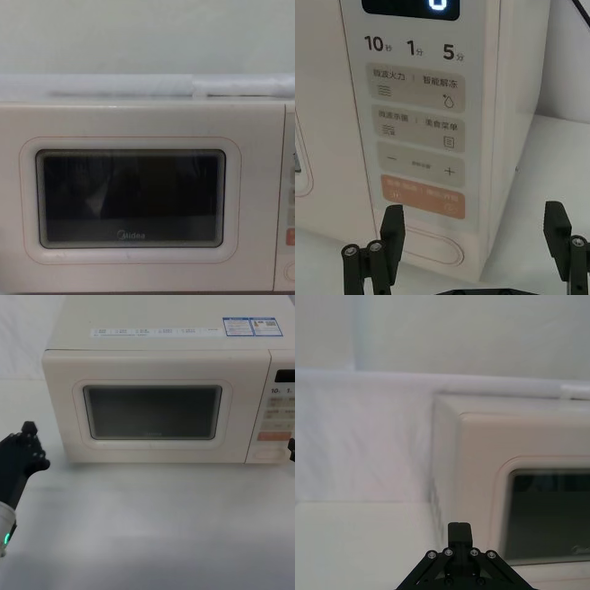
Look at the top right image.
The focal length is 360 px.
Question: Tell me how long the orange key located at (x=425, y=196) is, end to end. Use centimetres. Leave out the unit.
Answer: 5.9

